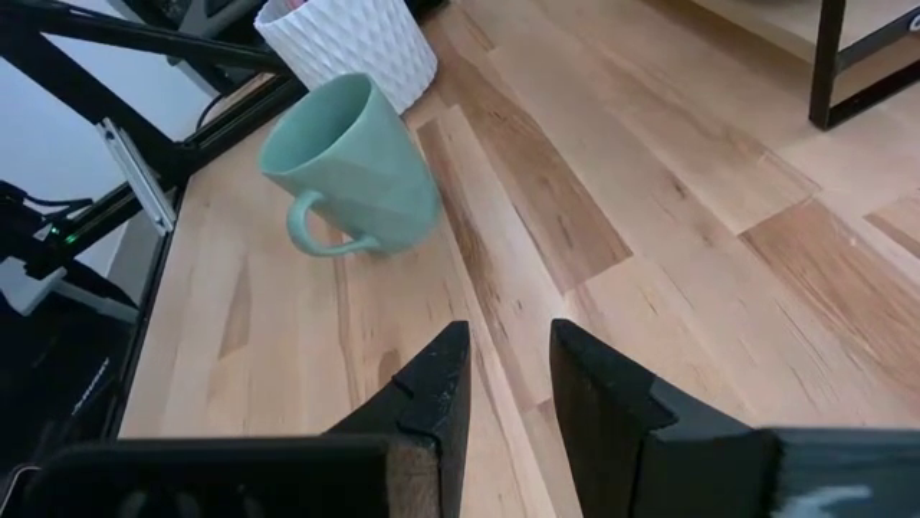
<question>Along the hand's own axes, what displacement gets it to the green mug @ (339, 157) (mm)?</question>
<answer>left by 84, up by 18, forward by 171</answer>
